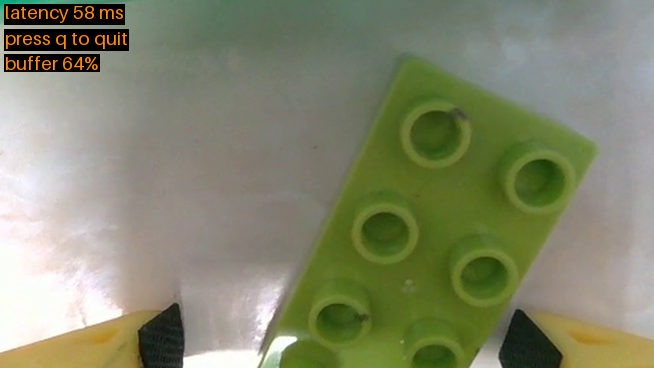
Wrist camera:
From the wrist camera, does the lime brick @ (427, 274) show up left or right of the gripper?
right
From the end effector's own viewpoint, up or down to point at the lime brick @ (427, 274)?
up
